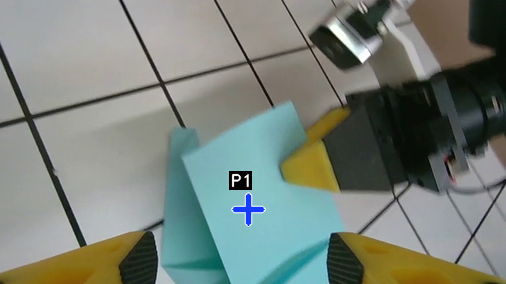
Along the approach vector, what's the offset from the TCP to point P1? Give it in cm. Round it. 10cm along the approach axis.
